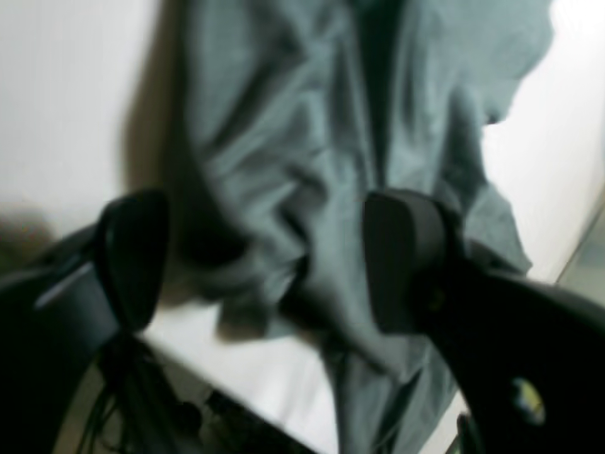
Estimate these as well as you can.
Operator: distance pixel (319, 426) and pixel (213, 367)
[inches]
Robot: 5 inches or so.
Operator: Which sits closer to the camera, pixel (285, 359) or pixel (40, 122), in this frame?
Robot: That's pixel (40, 122).
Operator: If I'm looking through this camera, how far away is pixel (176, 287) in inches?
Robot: About 6 inches.
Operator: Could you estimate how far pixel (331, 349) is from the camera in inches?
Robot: Estimated at 10 inches.
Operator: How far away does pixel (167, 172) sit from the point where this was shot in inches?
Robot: Roughly 5 inches from the viewpoint.
